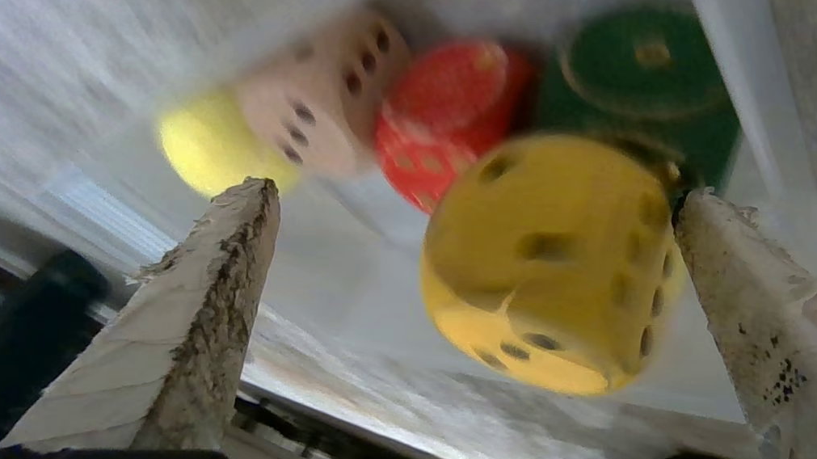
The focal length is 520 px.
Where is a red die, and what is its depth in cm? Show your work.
Location: (452, 101)
Edge pixels: (384, 175), (508, 51)
Size in the image = sqrt((508 - 384)^2 + (175 - 51)^2) = 175 px
Physical size ≈ 5.8 cm
Depth = focal length * physical size / size in the image = 520 * 5.8 / 175 = 17.2 cm
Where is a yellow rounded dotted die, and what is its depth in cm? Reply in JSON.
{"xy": [215, 152], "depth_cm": 21.9}
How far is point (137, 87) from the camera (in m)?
0.335
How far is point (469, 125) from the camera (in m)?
0.156
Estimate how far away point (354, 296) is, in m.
0.486
